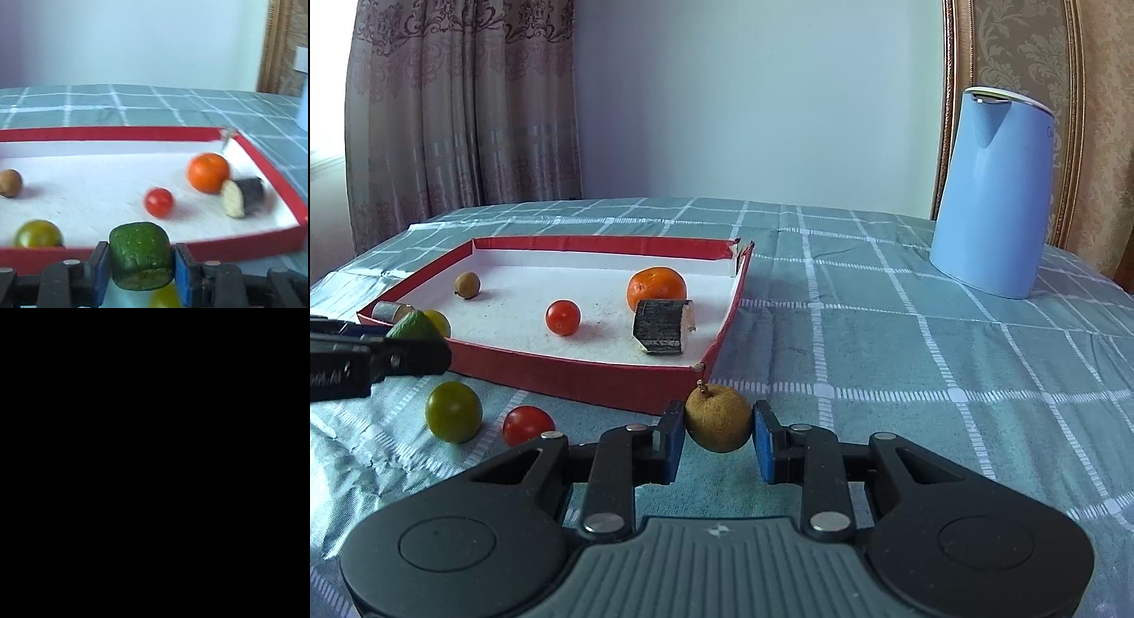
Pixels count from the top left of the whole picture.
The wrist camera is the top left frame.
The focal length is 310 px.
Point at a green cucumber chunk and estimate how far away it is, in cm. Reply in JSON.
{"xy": [140, 261], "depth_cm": 12.8}
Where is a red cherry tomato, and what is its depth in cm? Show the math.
Location: (159, 202)
Edge pixels: (148, 191), (169, 212)
Size in pixels = √((169 - 148)² + (212 - 191)²) = 30 px
Real size ≈ 2.6 cm
Depth = focal length · real size / size in pixels = 310 · 2.6 / 30 = 26.9 cm
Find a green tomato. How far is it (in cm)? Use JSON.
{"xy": [38, 234], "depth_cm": 19.2}
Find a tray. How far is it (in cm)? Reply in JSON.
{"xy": [21, 261], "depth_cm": 18.1}
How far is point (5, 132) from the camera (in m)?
0.32
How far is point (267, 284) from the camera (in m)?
0.09
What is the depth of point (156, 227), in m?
0.14
